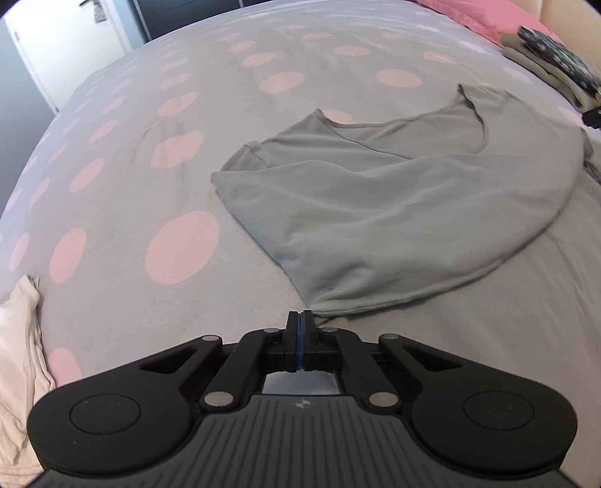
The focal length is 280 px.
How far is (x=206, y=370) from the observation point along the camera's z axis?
79mm

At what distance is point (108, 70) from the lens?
2.538ft

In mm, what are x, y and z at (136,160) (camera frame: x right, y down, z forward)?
(-221, -122, 313)

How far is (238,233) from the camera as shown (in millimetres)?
225

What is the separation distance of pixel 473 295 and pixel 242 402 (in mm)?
176

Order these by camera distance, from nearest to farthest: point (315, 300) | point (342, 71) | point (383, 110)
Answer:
point (315, 300), point (383, 110), point (342, 71)

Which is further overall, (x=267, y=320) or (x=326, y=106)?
(x=326, y=106)

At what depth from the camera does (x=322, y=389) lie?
15.6 cm

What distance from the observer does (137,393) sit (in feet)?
0.182

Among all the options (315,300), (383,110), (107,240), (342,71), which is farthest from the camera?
(342,71)

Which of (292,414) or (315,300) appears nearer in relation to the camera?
(292,414)

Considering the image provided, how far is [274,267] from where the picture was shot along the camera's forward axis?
0.672 feet

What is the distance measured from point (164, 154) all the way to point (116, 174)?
0.079m

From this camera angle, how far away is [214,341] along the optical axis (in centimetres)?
9.2

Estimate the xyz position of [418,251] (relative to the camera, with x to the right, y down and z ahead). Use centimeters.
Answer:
(7.8, 0.0, 17.8)

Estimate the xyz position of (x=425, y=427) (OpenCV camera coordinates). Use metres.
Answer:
(0.027, 0.038, 0.048)

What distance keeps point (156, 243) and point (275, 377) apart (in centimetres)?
16.0

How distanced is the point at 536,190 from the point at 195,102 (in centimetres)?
47.8

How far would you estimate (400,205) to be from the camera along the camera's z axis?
0.210 metres

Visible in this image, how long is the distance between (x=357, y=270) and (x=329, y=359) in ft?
0.261

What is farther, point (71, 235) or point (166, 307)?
point (71, 235)

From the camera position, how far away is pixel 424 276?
0.173 metres

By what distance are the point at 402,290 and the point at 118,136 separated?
0.481 metres
